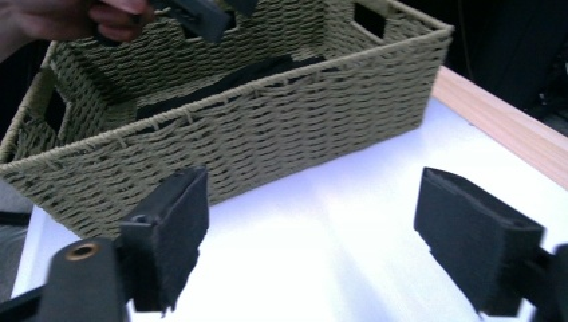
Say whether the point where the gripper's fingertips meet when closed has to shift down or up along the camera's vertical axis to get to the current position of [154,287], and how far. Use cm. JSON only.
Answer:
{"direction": "down", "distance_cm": 2.3}

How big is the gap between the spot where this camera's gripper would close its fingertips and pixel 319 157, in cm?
20.8

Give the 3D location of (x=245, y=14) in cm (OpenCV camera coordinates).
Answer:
(-3.6, -13.9, 27.4)

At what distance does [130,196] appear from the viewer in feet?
0.839

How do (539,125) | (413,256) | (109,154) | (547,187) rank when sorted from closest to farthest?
(109,154) → (413,256) → (547,187) → (539,125)

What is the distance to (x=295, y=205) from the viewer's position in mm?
295

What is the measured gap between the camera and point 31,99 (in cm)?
26.0

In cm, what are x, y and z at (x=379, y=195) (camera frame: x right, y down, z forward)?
(9.7, 3.5, 29.4)

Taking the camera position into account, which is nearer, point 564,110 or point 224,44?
point 224,44

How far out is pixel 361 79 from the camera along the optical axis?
0.267m

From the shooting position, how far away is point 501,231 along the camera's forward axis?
0.064 meters

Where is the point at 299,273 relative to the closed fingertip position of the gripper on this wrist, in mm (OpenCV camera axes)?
(5, 89, 135)

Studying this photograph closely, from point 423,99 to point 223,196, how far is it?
0.796 feet

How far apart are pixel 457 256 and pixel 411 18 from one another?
0.290m

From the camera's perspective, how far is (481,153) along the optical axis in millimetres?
317

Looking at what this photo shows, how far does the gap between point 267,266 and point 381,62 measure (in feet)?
0.682

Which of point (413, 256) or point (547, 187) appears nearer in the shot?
point (413, 256)

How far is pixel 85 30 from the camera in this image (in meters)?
0.269

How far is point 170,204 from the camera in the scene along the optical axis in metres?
0.071

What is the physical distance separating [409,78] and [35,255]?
41.0 cm

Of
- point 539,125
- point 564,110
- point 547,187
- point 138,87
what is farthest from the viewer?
point 564,110

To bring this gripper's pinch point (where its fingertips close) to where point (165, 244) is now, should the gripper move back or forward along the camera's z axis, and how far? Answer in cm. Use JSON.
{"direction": "back", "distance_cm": 4.5}

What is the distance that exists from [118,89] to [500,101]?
54.7 cm

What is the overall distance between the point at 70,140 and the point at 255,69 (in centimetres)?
26.7

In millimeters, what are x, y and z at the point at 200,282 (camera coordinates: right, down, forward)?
(-72, 105, 251)

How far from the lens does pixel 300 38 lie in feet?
1.565

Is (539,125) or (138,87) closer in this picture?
(539,125)
